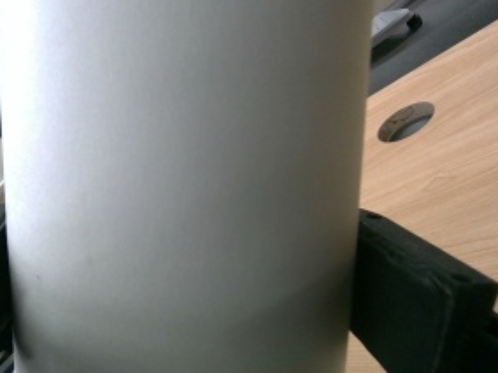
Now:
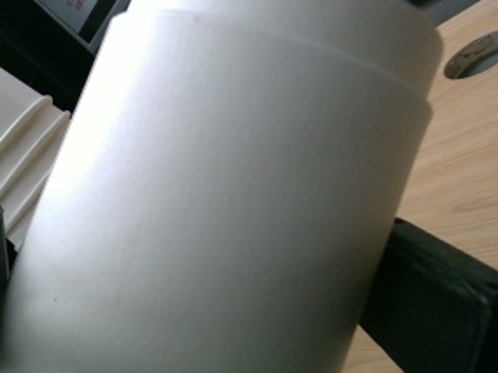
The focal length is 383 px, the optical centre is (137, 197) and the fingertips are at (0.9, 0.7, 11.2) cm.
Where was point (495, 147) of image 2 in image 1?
[420, 203]
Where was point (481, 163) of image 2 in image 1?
[410, 216]
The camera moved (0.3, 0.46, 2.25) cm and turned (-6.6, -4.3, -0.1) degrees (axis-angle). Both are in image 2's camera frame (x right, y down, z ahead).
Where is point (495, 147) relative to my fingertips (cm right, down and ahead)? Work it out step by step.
Match in image 1: (420, 203)
Lens distortion: small
With the camera's turn undone = (420, 203) rotated by (6.6, 4.3, 0.1) degrees = (469, 158)
Parallax in x = 469 - 495 = -26 px
Pixels from centre = 469 - 137 = 332 px
Depth = (focal length * move right - pixels from centre * move ahead) / parallax = (383 * 0.3 - 332 * 2.25) / (-26) = (114.9 - 747) / (-26) = -632.1 / (-26) = 24.3 cm
Right of the camera: about 22.9 cm
Down from the camera: about -3.2 cm
From the fingertips = (right, down, depth) - fingertips = (22.9, -3.2, 24.3) - (0.9, 0.7, 11.2) = (22.0, -3.9, 13.1) cm
Would closing now pinch that exact spot? no
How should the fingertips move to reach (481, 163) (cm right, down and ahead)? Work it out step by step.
Match in image 1: (410, 216)
Lens distortion: small
With the camera's turn undone = (410, 216) rotated by (6.6, 4.3, 0.1) degrees = (456, 172)
Parallax in x = 456 - 481 = -25 px
Pixels from centre = 456 - 137 = 319 px
Depth = (focal length * move right - pixels from centre * move ahead) / parallax = (383 * 0.3 - 319 * 2.25) / (-25) = (114.9 - 717.75) / (-25) = -602.85 / (-25) = 24.1 cm
Right of the camera: about 21.9 cm
Down from the camera: about -2.2 cm
From the fingertips = (right, down, depth) - fingertips = (21.9, -2.2, 24.1) - (0.9, 0.7, 11.2) = (21.0, -2.9, 12.9) cm
Would closing now pinch that exact spot? no
